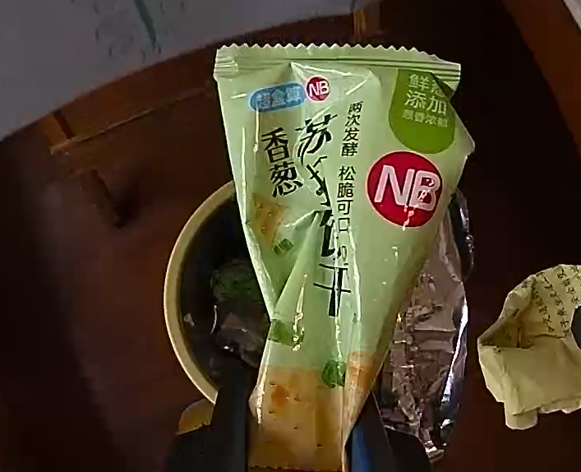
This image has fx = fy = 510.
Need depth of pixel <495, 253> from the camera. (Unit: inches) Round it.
27 in.

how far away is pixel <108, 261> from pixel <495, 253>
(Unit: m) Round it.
0.54 m.

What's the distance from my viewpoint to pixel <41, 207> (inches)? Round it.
26 in.

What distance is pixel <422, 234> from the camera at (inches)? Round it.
4 in.

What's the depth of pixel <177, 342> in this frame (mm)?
415 mm.

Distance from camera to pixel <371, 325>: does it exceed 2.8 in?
Yep.

